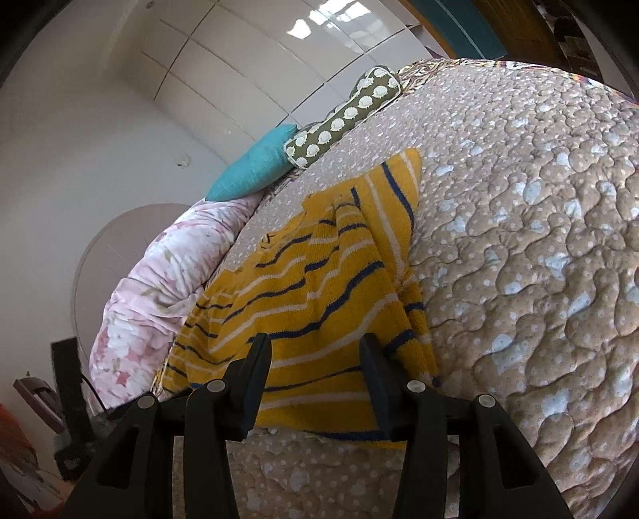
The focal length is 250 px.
- the spot at (322, 69)–the bedspread at pixel (519, 240) distance: 215.3 cm
- the spot at (131, 192) range from camera: 141.5 cm
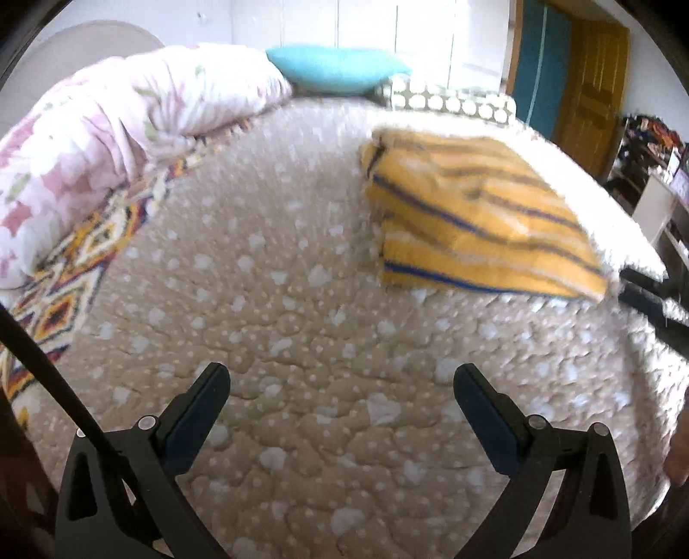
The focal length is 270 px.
- the yellow striped garment at pixel (473, 232)–the beige dotted quilt at pixel (301, 326) distance: 12.5 cm
- the beige dotted quilt at pixel (301, 326) range from camera: 15.5 cm
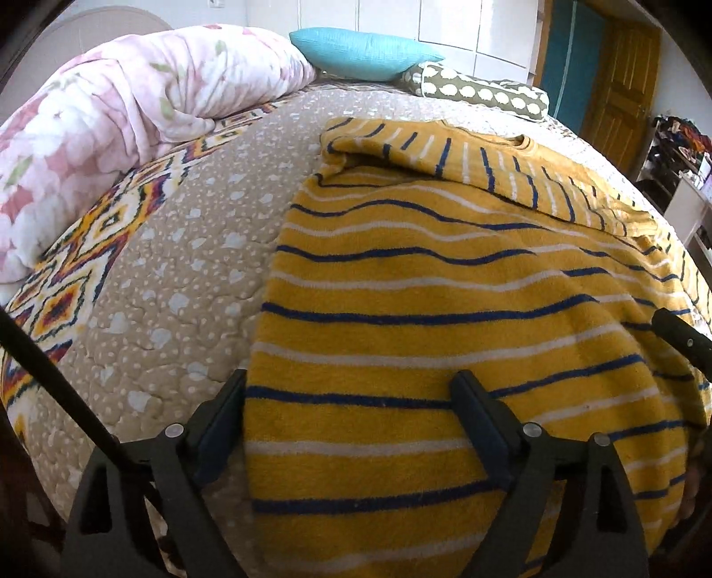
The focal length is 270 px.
- the bed at pixel (187, 275)–the spot at (155, 297) distance: 2.5 cm
- the bed at pixel (187, 275) range from camera: 15.0 cm
